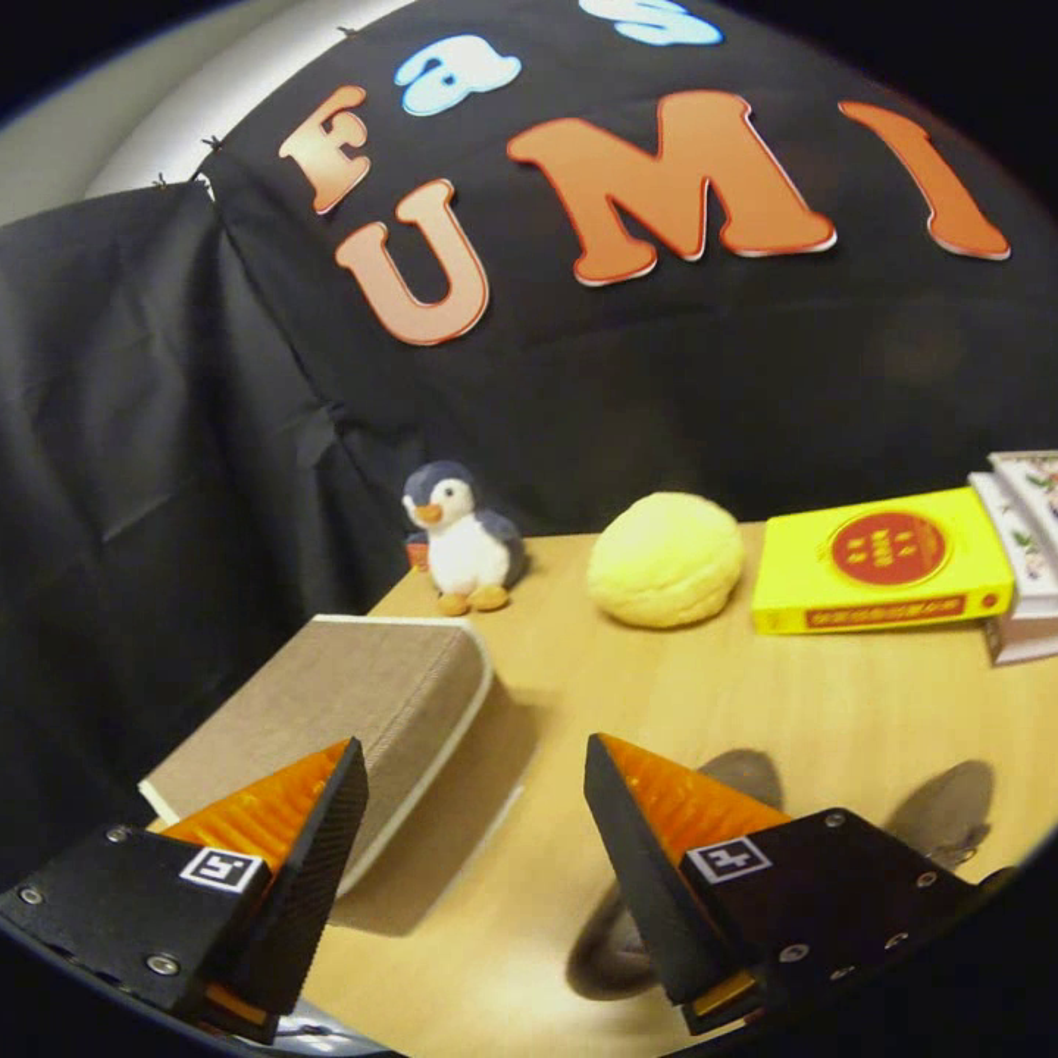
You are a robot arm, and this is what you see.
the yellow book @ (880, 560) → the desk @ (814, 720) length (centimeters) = 20
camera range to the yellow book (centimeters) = 36
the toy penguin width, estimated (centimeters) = 13
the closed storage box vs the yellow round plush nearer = closed storage box
